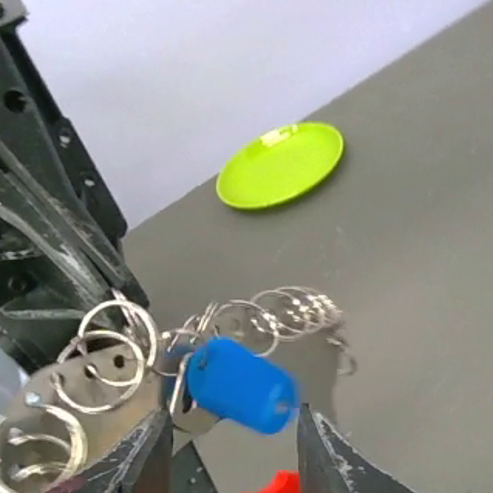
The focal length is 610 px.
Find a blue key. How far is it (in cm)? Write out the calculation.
Pixel: (235, 384)
Edge pixels: (227, 417), (257, 356)
Size in the image = √((257 − 227)² + (417 − 356)²) = 68 px
Actual size ≈ 1.8 cm
Distance = focal length × actual size / size in the image = 610 × 1.8 / 68 = 16.1 cm
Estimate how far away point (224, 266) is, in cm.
62.1
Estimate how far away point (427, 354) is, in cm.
44.9
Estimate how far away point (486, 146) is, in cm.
58.3
